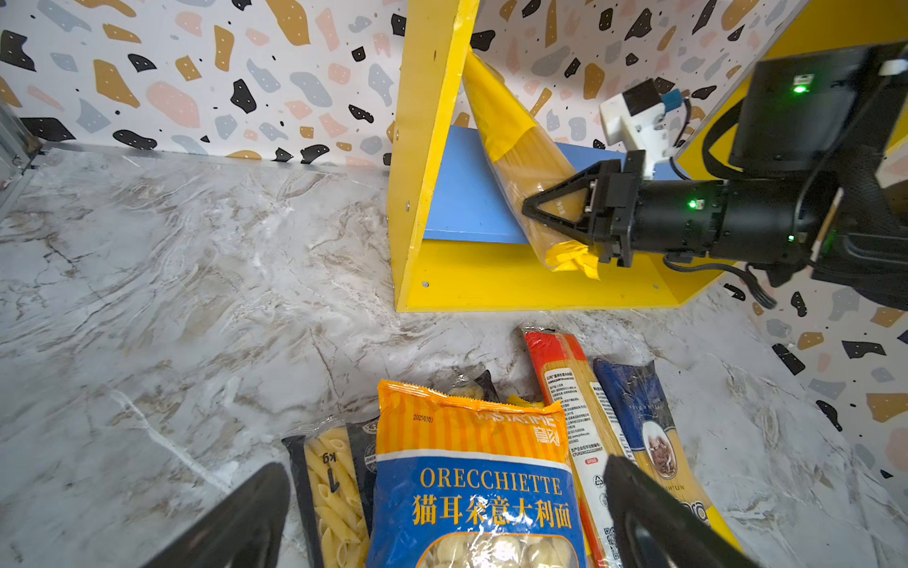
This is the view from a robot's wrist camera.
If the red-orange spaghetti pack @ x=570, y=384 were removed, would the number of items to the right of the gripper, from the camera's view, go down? Yes
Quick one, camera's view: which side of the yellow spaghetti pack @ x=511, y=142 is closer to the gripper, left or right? Left
